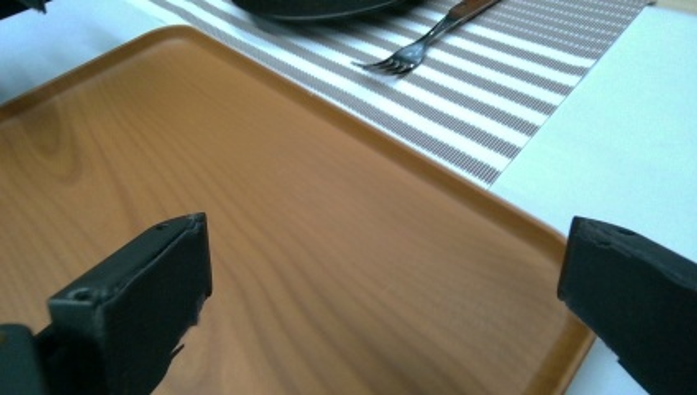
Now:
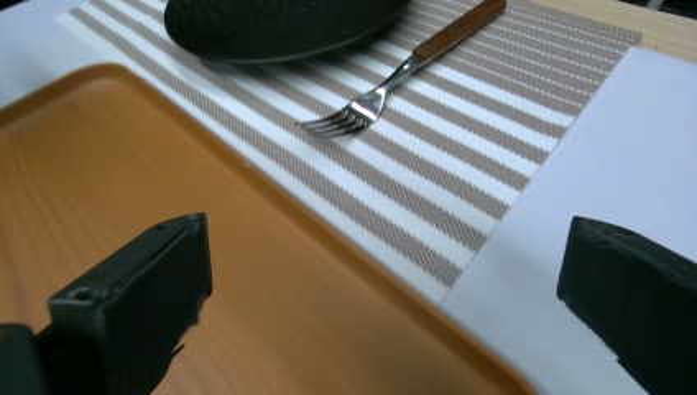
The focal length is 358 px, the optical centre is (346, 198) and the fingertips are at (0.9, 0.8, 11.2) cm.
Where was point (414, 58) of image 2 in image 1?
[449, 17]
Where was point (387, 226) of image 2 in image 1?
[433, 142]
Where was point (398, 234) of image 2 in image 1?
[444, 147]
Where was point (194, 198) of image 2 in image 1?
[265, 125]
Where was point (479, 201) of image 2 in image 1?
[512, 123]
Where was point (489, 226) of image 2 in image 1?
[522, 141]
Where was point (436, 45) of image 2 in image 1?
[469, 5]
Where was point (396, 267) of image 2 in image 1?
[445, 170]
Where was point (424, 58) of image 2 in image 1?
[458, 17]
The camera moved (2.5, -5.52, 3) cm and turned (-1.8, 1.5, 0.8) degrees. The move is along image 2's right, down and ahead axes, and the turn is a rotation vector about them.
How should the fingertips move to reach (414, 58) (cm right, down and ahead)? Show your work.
Match in image 1: (449, 17)
Lens distortion: small
With the camera's turn undone = (449, 17) rotated by (1.8, -1.5, -0.8) degrees = (438, 3)
Disparity in y = 3 - 58 = -55 px
Pixels from centre = 3 - 198 = -195 px
Depth = (focal length * move down - pixels from centre * move ahead) / disparity = (358 * (-5.52) - (-195) * 3) / (-55) = (-1976.16 - (-585)) / (-55) = -1391.16 / (-55) = 25.3 cm
Right of the camera = (x - centre x) * depth / focal length = (414 - 346) * 25.3 / 358 = 4.8 cm
Down from the camera = (y - centre y) * depth / focal length = (58 - 198) * 25.3 / 358 = -9.9 cm
Offset = (right, down, depth) - fingertips = (4.8, -9.9, 25.3) - (0.9, 0.8, 11.2) = (3.9, -10.7, 14.1) cm
Would closing now pinch that exact spot? no
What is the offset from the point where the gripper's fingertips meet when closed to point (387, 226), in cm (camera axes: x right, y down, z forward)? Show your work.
Match in image 1: (433, 142)
Lens distortion: small
With the camera's turn undone = (433, 142) rotated by (1.8, -1.5, -0.8) degrees = (423, 130)
Disparity in y = 130 - 226 = -96 px
Pixels from centre = 130 - 198 = -68 px
Depth = (focal length * move down - pixels from centre * move ahead) / disparity = (358 * (-5.52) - (-68) * 3) / (-96) = (-1976.16 - (-204)) / (-96) = -1772.16 / (-96) = 18.5 cm
Right of the camera = (x - centre x) * depth / focal length = (387 - 346) * 18.5 / 358 = 2.1 cm
Down from the camera = (y - centre y) * depth / focal length = (226 - 198) * 18.5 / 358 = 1.4 cm
Offset = (right, down, depth) - fingertips = (2.1, 1.4, 18.5) - (0.9, 0.8, 11.2) = (1.2, 0.6, 7.3) cm
Would closing now pinch that exact spot? no
